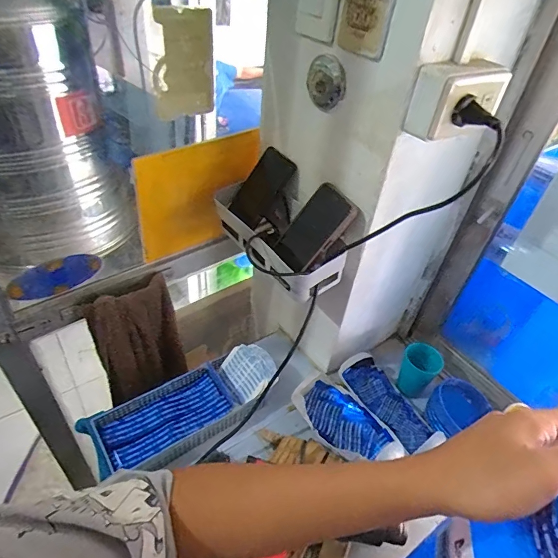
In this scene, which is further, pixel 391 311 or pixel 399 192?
pixel 391 311

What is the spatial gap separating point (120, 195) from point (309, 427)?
131.9 centimetres

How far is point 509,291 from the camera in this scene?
2.436ft

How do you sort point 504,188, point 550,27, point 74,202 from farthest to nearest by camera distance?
1. point 74,202
2. point 504,188
3. point 550,27

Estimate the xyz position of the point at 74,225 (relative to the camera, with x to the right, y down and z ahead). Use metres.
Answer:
(-0.844, -0.219, 1.657)

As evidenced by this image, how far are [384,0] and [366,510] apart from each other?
1.642 ft

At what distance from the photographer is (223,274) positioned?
1754mm

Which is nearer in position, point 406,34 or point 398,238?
point 406,34

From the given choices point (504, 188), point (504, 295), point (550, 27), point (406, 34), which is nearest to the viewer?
point (406, 34)

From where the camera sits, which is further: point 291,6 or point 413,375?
point 413,375

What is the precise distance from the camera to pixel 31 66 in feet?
4.030

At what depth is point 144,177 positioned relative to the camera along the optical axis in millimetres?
619

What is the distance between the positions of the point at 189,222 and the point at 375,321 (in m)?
0.411

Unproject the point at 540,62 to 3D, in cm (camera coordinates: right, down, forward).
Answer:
(35.9, -29.7, 55.1)

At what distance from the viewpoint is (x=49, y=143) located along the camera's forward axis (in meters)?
1.286

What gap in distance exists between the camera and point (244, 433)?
72.6cm

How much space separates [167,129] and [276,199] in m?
0.822

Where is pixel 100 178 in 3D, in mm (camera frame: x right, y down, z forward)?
(-690, -389, 1551)

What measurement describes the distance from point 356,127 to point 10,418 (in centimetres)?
166.1

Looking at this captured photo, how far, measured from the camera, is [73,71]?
1.194 metres

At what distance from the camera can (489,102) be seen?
19.20 inches

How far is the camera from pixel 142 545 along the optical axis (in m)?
0.281

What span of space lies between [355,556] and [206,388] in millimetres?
358
